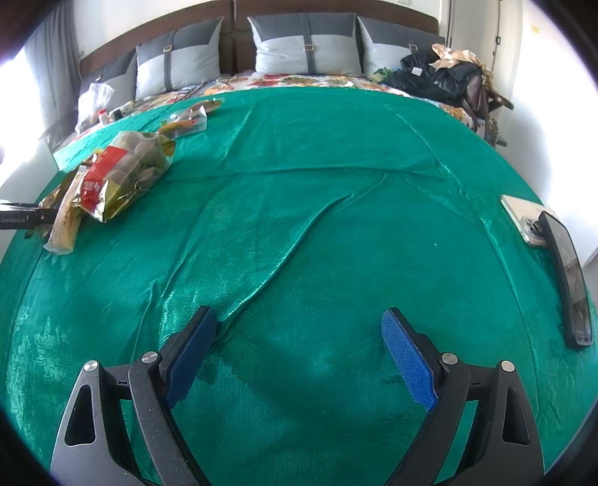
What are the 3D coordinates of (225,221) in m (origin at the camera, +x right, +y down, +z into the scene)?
(-0.052, -0.020, 0.163)

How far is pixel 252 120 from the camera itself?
0.951 ft

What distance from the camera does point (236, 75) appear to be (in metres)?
0.963

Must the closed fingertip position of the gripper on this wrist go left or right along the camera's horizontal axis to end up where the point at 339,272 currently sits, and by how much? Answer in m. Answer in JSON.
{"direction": "right", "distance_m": 0.024}

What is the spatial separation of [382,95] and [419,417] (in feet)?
1.846

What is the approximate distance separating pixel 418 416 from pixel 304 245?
122mm

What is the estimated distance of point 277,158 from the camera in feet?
0.709

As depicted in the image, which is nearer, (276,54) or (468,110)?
(468,110)

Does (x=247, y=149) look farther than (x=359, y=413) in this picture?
Yes

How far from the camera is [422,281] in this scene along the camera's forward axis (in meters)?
0.128

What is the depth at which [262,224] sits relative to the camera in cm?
15.9

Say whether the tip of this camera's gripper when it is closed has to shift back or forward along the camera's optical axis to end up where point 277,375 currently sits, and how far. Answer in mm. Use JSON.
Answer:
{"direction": "back", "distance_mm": 31}

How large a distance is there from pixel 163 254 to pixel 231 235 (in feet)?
0.171

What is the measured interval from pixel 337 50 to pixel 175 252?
1273 mm

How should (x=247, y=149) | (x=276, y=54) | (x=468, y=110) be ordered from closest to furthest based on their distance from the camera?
(x=247, y=149), (x=468, y=110), (x=276, y=54)

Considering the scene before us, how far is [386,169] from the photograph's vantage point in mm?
204

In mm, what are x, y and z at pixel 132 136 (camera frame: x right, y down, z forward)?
(-169, -115, 174)

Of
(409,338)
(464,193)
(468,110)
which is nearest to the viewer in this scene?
(409,338)

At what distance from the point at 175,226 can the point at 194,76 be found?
1.231m

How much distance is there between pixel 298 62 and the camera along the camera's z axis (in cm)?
87.8

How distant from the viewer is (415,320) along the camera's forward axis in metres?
0.113

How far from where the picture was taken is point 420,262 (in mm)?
137

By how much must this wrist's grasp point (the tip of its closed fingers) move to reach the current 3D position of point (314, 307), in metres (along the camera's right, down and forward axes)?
(0.009, -0.005, -0.008)

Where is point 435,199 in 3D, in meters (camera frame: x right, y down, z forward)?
(0.126, -0.043, 0.177)

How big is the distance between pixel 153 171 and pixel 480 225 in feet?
1.045

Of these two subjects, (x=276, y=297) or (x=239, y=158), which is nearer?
(x=276, y=297)

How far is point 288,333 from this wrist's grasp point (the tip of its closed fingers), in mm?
19
